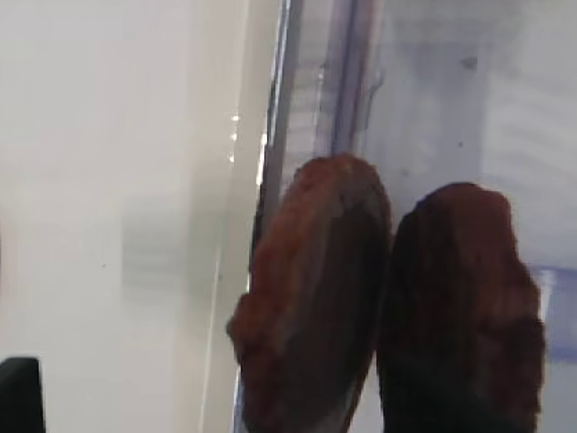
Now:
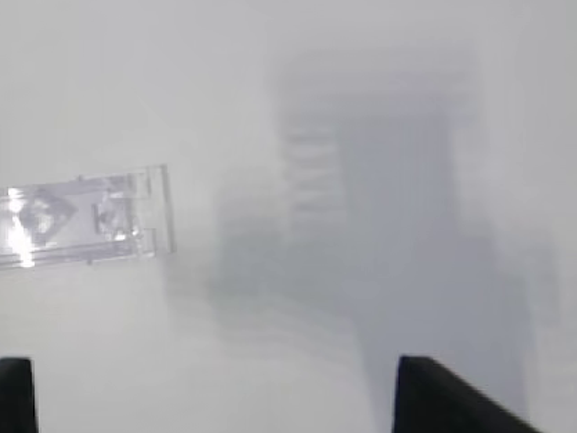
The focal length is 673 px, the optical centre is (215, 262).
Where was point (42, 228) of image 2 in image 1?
out of view
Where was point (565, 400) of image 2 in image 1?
out of view
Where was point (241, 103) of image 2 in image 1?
out of view
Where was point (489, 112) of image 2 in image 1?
out of view
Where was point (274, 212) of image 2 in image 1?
out of view
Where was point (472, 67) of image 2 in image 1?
out of view
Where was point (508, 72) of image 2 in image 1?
out of view
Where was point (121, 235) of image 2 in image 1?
out of view
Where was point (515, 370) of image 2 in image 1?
out of view
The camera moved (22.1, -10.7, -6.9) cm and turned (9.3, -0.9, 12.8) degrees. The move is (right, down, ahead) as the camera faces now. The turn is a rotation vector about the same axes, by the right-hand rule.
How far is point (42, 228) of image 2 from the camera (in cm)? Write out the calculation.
Match in image 1: out of view, so can't triangulate
Depth ≈ 28.9 cm
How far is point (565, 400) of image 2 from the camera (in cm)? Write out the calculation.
Match in image 1: out of view, so can't triangulate
Depth ≈ 29.9 cm
